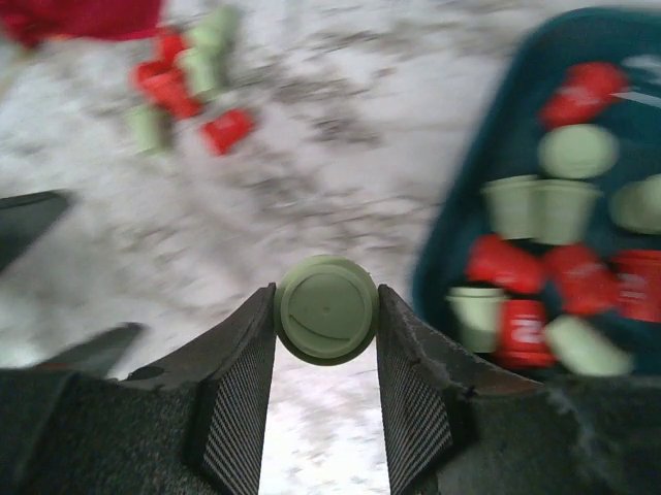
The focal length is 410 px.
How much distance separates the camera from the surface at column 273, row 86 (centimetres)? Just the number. 39.1
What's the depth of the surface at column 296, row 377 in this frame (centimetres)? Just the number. 33.4
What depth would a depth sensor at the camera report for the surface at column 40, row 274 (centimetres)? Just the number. 43.7
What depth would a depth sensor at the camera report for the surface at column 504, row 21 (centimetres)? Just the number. 33.4
